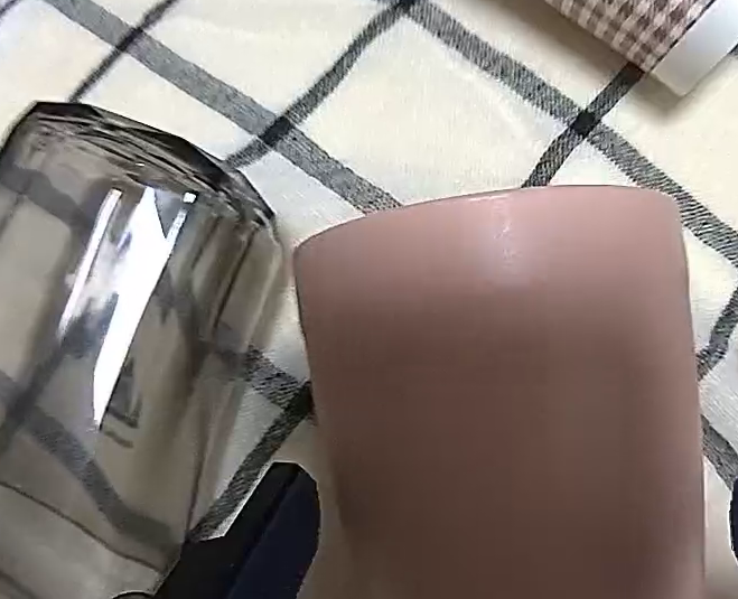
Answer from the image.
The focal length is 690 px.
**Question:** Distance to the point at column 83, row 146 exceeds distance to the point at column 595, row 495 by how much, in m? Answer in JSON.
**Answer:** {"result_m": 0.038}

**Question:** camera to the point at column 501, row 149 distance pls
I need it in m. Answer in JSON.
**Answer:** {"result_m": 0.171}

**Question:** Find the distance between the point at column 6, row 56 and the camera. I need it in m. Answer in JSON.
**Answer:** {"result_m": 0.200}

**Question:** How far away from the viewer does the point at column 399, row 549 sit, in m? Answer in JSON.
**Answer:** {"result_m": 0.102}

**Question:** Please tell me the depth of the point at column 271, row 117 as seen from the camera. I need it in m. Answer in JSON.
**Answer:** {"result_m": 0.181}

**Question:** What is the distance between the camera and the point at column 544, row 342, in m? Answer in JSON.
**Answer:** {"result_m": 0.090}

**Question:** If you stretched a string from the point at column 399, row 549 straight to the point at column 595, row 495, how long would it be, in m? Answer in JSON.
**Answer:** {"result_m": 0.031}

